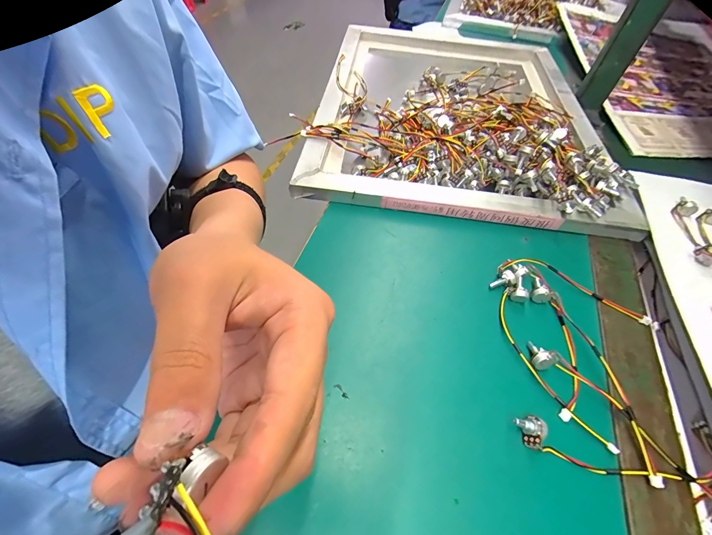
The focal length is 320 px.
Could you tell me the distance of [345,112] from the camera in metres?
0.500

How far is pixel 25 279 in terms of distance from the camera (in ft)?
0.490

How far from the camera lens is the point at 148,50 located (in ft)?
0.601

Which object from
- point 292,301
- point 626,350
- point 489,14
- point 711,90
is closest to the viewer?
point 292,301

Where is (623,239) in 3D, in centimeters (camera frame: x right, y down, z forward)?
(31.5, -3.3, 37.5)

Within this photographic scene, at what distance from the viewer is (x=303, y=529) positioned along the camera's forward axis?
0.686 ft

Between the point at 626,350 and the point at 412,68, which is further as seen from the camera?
the point at 412,68

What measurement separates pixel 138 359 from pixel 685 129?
85.4 cm

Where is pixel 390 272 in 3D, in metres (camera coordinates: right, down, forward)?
(0.036, 0.005, 0.332)

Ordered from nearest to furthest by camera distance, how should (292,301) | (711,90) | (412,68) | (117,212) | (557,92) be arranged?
(292,301) → (117,212) → (557,92) → (711,90) → (412,68)

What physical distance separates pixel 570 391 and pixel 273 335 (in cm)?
26.8

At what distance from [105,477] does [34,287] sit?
0.366ft

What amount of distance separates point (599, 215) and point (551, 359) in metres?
0.192

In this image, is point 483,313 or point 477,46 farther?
point 477,46

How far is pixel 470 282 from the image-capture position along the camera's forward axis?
0.329 metres

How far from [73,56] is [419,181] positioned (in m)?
0.328

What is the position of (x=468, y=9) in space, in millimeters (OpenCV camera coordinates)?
(285, -650, 805)

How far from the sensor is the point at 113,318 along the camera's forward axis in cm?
21.7

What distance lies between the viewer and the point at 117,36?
0.170m

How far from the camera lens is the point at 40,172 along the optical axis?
0.146 m

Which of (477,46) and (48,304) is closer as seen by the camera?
(48,304)

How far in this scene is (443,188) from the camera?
388mm

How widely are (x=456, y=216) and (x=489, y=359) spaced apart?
0.558 ft
